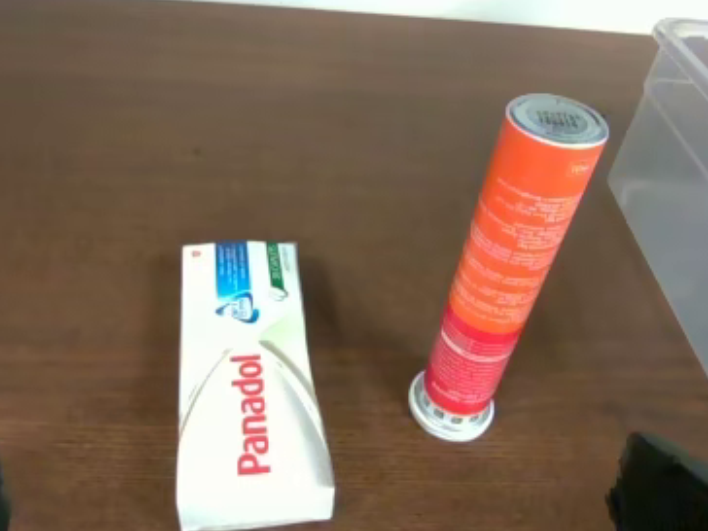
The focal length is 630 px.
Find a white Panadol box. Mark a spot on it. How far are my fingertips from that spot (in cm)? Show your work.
Where the fingertips would meet: at (310, 472), depth ≈ 9.5 cm
White Panadol box: at (251, 444), depth ≈ 21.1 cm
Ahead = object depth - fingertip depth = 21.1 - 9.5 = 11.6 cm
Right of the fingertips ≈ -2.1 cm
Down from the fingertips ≈ 3.2 cm
Total distance = √(ahead² + right² + down²) = √(11.6² + (-2.1)² + 3.2²) = 12.2 cm
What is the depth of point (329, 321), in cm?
29.2
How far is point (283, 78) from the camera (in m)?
0.47
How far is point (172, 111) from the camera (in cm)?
41.7
